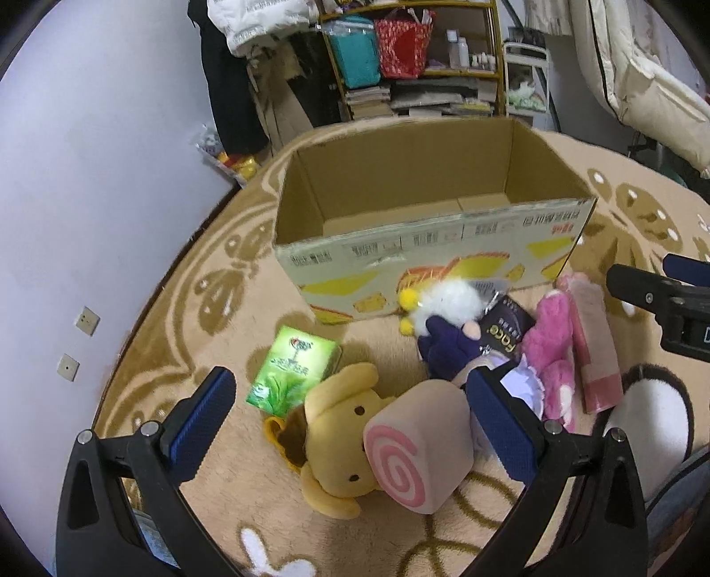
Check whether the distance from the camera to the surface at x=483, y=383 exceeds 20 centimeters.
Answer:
no
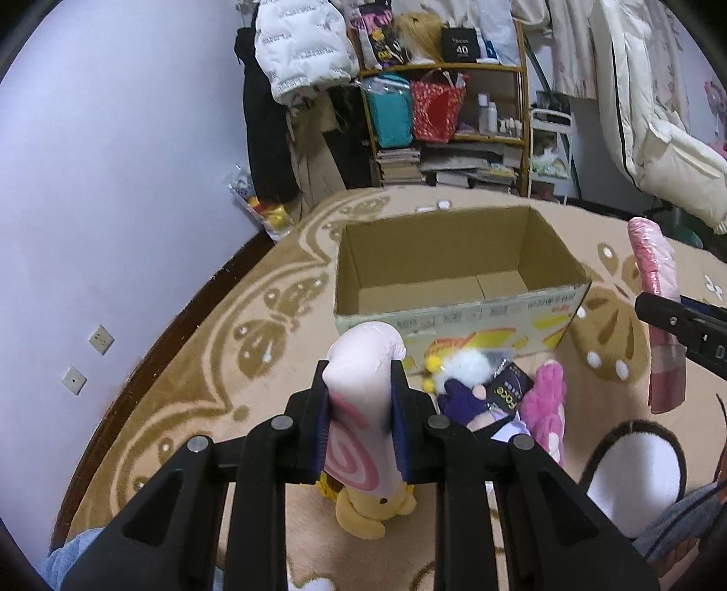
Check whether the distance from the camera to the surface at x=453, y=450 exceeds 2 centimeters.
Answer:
yes
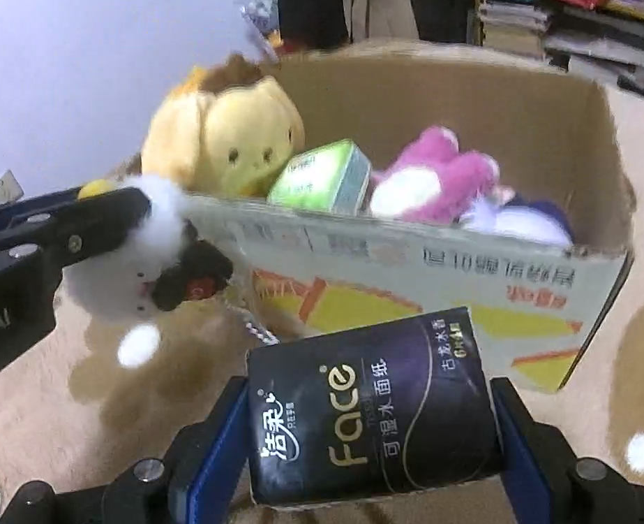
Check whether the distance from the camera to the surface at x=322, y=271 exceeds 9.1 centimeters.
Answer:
yes
